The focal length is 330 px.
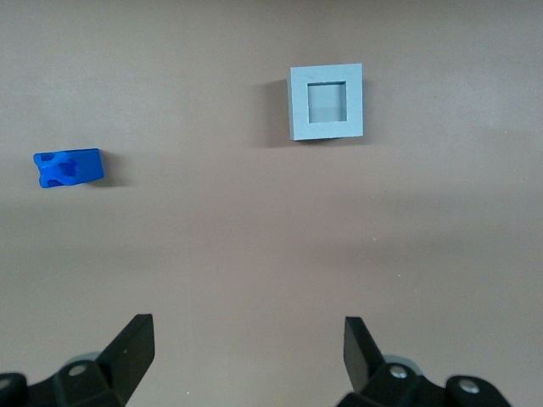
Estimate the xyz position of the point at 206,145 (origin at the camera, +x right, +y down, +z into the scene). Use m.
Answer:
(-0.104, -0.089, 0.495)

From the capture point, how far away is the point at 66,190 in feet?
1.645

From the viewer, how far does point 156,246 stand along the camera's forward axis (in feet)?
1.708

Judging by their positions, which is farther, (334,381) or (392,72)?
(334,381)

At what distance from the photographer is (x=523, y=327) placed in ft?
1.836

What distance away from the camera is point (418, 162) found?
1.668ft

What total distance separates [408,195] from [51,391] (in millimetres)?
511

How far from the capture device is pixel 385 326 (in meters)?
0.554

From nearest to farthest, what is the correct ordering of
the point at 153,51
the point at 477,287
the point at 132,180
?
the point at 153,51, the point at 132,180, the point at 477,287

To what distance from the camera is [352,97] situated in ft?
1.356

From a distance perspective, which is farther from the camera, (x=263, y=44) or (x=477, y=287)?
(x=477, y=287)

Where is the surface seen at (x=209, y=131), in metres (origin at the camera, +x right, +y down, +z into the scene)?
(-0.098, -0.109, 0.492)

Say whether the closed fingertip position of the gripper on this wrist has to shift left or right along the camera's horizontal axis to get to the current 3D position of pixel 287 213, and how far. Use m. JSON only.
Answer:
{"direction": "right", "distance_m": 0.028}

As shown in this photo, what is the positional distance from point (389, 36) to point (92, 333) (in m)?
0.666

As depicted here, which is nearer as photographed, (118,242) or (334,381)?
(118,242)

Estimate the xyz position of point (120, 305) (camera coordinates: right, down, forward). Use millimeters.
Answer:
(-256, 168, 536)

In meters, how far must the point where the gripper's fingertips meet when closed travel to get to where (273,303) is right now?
0.404

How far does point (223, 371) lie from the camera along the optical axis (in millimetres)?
563

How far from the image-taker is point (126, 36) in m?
0.464

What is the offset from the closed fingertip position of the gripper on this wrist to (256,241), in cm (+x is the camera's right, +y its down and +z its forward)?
(-2.0, 0.6, 36.9)

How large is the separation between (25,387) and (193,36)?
47.5cm

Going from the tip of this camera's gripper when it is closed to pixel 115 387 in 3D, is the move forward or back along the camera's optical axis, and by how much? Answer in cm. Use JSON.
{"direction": "back", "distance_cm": 4.3}

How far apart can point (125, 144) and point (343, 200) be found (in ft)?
1.133

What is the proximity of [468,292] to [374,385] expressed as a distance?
55.1 cm

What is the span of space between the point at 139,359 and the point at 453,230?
0.528 m

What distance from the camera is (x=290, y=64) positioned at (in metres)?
0.477

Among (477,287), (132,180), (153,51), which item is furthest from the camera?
(477,287)
